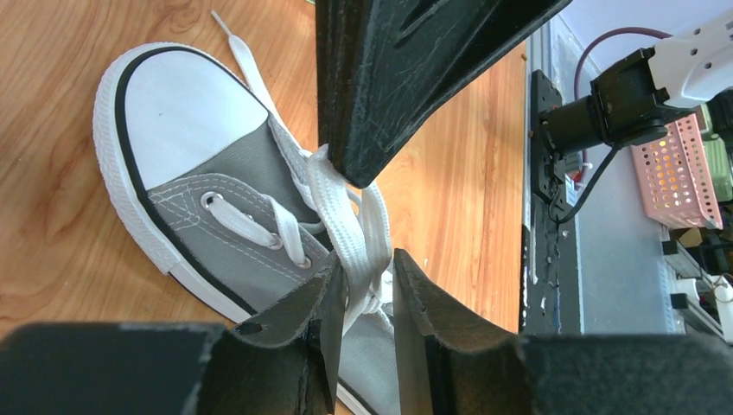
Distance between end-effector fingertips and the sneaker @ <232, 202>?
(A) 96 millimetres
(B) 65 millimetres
B
